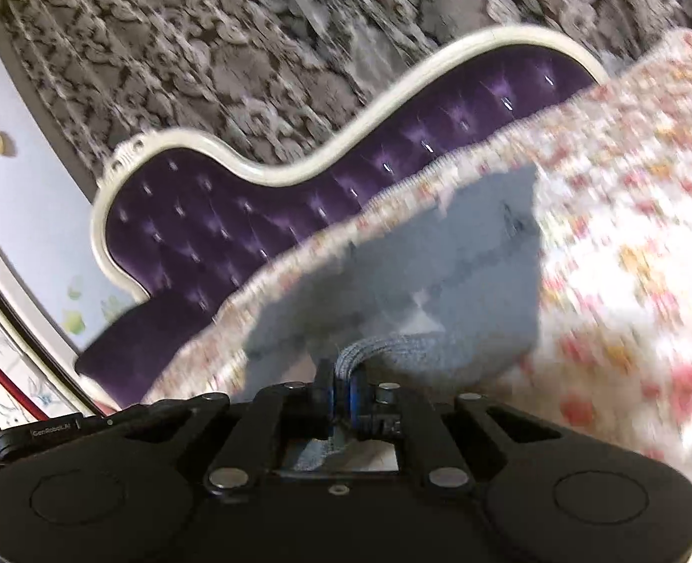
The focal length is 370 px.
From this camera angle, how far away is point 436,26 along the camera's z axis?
2.038 ft

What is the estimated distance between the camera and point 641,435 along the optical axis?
134 mm

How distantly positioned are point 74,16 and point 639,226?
1.416m

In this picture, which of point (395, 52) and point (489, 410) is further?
point (395, 52)

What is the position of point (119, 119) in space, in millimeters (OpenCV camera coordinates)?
(-690, -498, 912)

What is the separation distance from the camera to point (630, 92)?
39.5 centimetres

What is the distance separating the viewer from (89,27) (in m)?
0.723

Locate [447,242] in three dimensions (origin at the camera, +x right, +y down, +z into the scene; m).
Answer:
(0.115, -0.044, 0.411)

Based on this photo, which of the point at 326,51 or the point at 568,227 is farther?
the point at 326,51

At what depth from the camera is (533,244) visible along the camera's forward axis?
308 millimetres

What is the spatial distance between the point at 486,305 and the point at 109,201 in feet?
3.351

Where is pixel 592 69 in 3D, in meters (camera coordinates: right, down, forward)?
(0.486, -0.417, 0.526)

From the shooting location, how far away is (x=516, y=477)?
0.053 meters

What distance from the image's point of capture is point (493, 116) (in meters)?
0.627

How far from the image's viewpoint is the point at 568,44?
523mm

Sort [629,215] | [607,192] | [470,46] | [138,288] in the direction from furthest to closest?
[138,288], [470,46], [607,192], [629,215]

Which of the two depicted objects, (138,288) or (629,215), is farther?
(138,288)

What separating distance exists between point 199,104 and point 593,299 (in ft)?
3.201

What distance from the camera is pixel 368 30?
62.9 centimetres

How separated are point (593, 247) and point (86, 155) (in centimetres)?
135.6

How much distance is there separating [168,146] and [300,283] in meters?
0.626

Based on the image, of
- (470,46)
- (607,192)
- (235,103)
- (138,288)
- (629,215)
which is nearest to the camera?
(629,215)

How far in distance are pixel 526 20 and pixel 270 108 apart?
60.7 centimetres
